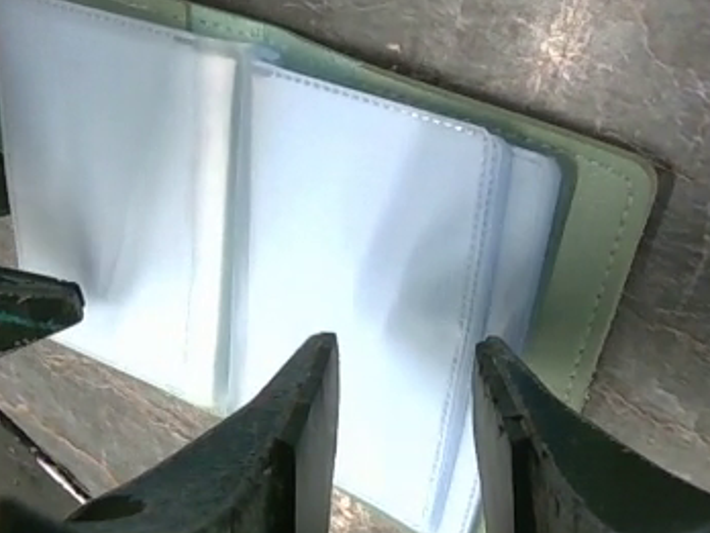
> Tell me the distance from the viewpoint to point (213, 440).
Approximately 9.8 centimetres.
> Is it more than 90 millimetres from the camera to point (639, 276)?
yes
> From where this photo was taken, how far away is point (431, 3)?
14.2 centimetres.
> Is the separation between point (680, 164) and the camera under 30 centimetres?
yes
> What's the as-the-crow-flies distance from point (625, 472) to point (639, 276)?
~6.1 centimetres
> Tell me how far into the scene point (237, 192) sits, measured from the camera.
Its depth is about 17.1 centimetres.
